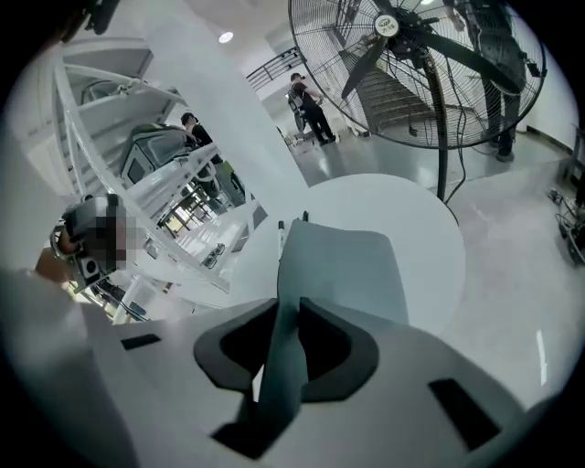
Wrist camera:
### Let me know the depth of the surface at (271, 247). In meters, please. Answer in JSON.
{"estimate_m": 0.339}

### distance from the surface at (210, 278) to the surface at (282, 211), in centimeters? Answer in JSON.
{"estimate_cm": 34.2}

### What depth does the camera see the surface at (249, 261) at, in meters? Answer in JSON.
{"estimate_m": 0.344}

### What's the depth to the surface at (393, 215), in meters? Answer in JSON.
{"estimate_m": 0.230}

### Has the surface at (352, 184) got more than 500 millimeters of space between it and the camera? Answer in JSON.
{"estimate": false}

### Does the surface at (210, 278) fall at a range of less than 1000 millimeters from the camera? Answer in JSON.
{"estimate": true}

